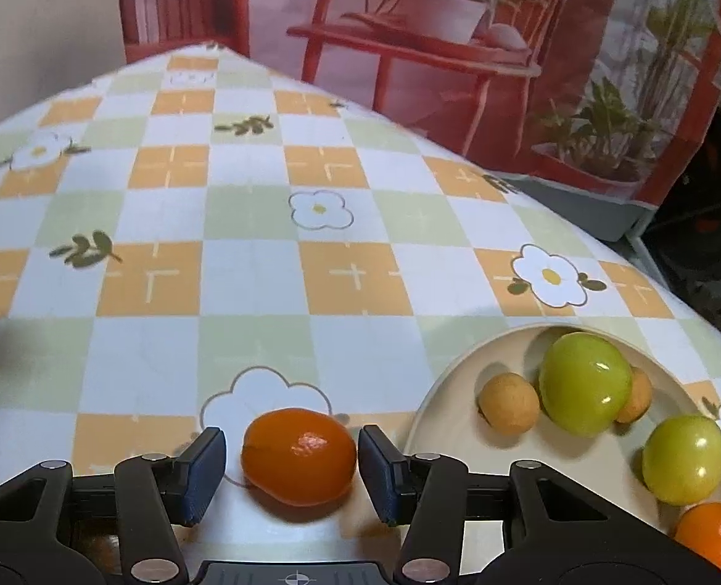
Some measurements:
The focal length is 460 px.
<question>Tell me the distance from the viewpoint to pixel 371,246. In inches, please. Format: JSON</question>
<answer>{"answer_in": 10.8}</answer>
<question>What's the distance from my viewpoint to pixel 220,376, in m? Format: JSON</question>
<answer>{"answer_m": 0.199}</answer>
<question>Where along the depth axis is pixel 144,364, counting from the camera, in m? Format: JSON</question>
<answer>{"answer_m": 0.195}</answer>
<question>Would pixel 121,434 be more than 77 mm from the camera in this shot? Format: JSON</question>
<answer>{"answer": true}</answer>
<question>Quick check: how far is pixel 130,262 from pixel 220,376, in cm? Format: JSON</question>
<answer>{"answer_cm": 9.3}</answer>
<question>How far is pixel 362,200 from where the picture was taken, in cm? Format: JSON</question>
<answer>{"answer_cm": 30.3}</answer>
